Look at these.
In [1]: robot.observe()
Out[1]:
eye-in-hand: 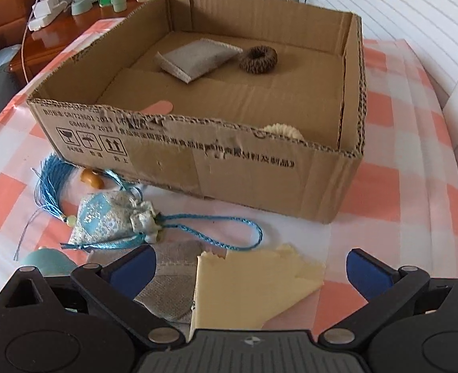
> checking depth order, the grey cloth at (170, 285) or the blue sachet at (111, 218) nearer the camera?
grey cloth
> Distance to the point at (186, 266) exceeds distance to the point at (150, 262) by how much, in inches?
2.2
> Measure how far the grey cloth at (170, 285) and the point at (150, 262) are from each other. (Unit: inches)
1.9
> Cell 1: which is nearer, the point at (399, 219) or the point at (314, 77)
point at (399, 219)
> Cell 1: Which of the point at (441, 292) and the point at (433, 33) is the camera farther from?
point at (433, 33)
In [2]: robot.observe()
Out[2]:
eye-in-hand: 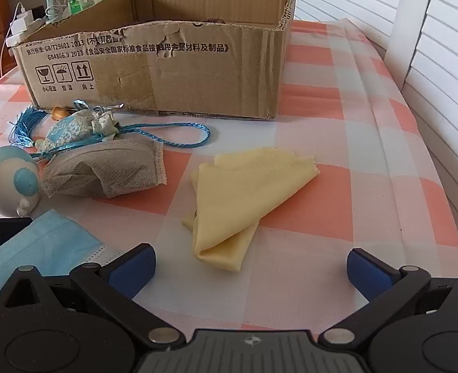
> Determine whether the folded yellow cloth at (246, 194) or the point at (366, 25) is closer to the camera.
folded yellow cloth at (246, 194)
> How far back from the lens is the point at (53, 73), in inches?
8.8
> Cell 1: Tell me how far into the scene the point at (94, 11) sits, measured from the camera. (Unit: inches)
24.7
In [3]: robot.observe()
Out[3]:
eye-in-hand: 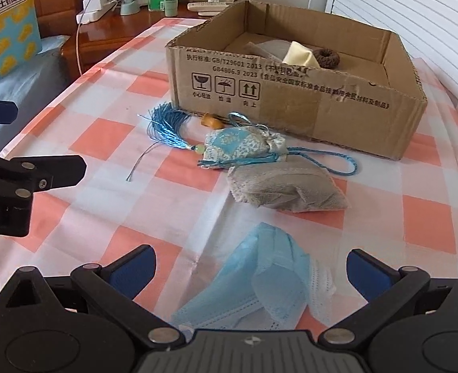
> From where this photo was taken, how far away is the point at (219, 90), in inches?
11.0
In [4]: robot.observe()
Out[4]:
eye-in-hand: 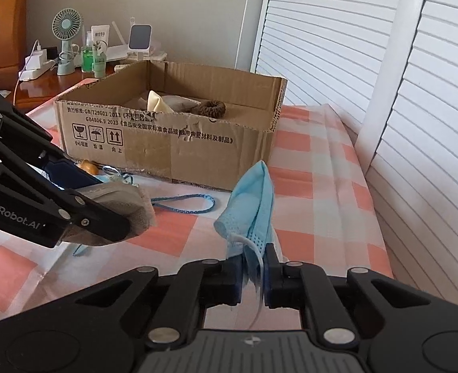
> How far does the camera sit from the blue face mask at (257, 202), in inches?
5.3
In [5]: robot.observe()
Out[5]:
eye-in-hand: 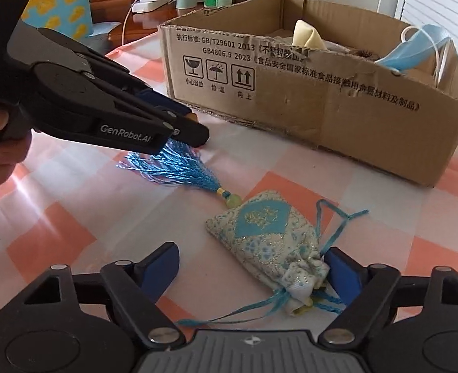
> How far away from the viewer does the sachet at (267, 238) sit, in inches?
5.9
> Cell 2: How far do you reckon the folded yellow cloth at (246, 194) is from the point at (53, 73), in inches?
8.3
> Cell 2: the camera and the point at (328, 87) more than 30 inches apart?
no
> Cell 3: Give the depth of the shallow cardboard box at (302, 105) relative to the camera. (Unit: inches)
10.3
